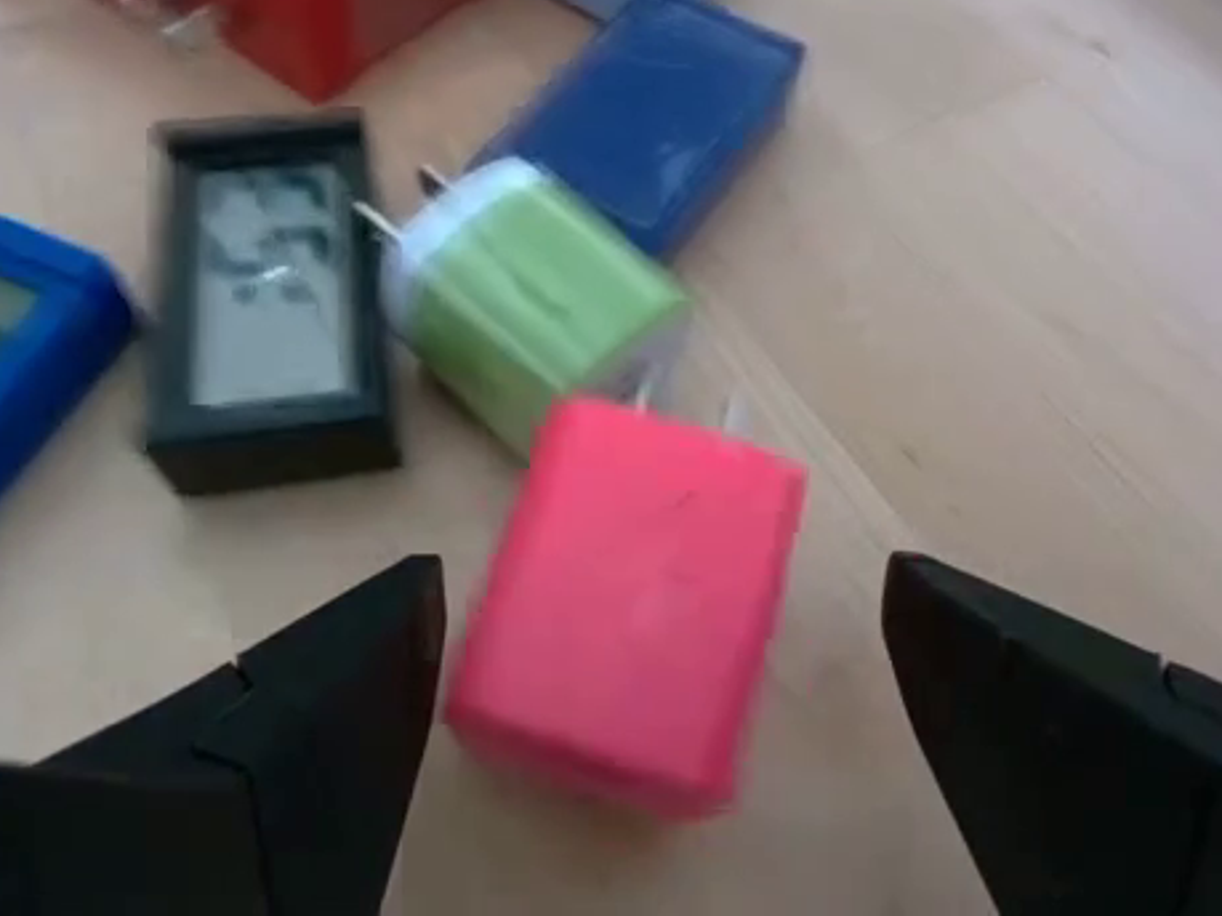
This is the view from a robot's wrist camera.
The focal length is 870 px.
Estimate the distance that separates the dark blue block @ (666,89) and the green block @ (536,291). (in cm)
Around 5.9 centimetres.
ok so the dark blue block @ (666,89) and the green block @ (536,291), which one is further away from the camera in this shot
The dark blue block is farther.
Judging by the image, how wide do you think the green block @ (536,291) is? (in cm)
Maybe 3.7 centimetres.
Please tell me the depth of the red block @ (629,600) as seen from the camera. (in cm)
I'd say 9.3 centimetres.
